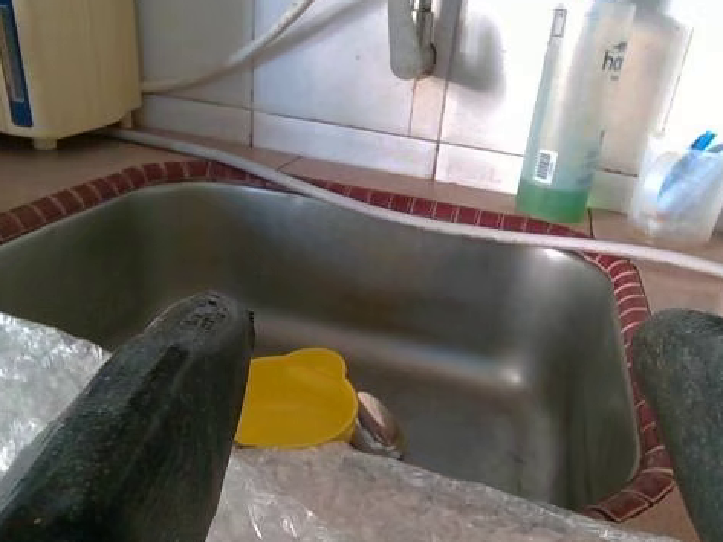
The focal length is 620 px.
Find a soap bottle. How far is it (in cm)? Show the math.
Pixel: (590, 28)
Edge pixels: (543, 73), (615, 88)
Span in the image = sqrt((615 - 543)**2 + (88 - 73)**2) = 74 px
Real span ~ 5.6 cm
Distance = focal length * real span / span in the image = 620 * 5.6 / 74 = 46.9 cm
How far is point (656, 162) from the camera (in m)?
0.475
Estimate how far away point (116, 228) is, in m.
0.495
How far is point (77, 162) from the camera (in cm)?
51.5
